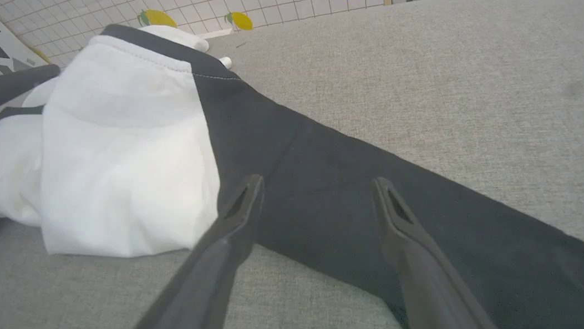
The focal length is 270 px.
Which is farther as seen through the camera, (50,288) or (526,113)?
(50,288)

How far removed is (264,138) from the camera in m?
0.200

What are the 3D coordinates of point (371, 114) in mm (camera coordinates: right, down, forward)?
(57, -36, 191)

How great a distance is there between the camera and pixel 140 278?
0.559 ft

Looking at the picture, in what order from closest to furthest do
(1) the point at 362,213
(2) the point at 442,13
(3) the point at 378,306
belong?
(3) the point at 378,306 → (1) the point at 362,213 → (2) the point at 442,13

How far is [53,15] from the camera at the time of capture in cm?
84.8

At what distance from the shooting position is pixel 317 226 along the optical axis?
15.3cm

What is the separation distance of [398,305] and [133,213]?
160 mm

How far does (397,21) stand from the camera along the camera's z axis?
253 millimetres

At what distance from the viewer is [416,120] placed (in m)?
0.179

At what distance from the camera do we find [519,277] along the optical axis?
0.380 feet

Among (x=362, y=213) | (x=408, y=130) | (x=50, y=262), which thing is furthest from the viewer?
(x=50, y=262)

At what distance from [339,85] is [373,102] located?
0.035m

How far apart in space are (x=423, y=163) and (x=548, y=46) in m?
0.147

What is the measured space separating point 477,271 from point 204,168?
0.172 m

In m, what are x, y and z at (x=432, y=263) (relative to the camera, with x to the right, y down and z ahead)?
(0.036, 0.026, 0.069)

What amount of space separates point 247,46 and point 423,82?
187mm

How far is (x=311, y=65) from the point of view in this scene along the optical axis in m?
0.243

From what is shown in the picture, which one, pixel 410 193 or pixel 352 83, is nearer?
pixel 410 193

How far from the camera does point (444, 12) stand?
245 millimetres

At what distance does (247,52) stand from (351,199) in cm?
20.4

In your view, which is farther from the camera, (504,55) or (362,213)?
(504,55)

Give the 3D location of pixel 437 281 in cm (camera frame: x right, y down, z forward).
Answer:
(3.5, 2.8, 6.4)
